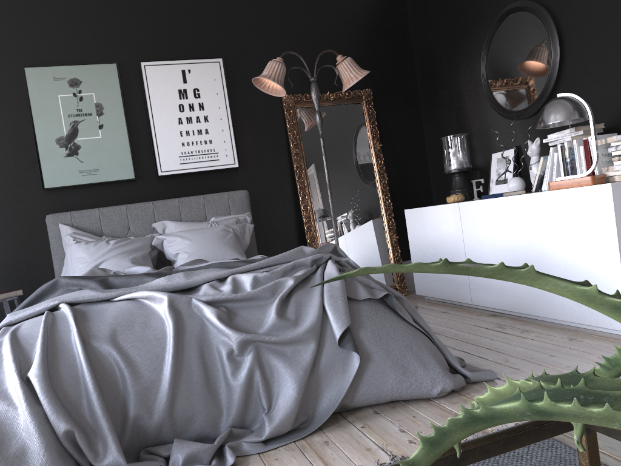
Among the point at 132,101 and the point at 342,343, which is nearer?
the point at 342,343

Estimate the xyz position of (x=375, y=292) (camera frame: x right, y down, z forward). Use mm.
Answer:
(336, 252, 2769)

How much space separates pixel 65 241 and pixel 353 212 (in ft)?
8.91

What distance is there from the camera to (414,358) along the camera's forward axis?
8.39ft

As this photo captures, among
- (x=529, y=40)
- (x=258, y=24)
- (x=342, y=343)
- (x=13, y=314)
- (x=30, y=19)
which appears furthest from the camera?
(x=258, y=24)

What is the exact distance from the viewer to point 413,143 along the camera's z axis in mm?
5872

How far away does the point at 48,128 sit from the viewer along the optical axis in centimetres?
471

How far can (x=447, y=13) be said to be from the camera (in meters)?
5.19

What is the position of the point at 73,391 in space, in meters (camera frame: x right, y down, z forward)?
(-0.96, 0.60, 2.18)

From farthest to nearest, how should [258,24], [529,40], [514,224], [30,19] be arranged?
[258,24], [30,19], [529,40], [514,224]

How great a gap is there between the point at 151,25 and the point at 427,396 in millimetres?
4238

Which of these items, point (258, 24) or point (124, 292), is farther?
point (258, 24)

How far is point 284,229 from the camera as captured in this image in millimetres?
5418

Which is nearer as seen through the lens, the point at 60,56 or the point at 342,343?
the point at 342,343

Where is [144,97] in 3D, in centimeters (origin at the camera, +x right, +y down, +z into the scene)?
(-153, -135, 495)

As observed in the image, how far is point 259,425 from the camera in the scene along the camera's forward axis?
2385 mm

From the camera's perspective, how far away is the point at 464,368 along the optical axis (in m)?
2.85

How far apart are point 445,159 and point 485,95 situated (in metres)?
0.66

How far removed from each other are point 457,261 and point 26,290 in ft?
12.2

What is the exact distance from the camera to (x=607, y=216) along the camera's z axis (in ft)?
9.91

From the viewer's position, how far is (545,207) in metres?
3.46

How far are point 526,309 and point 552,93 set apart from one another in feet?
5.48

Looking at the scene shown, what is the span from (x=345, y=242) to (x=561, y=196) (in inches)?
97.1
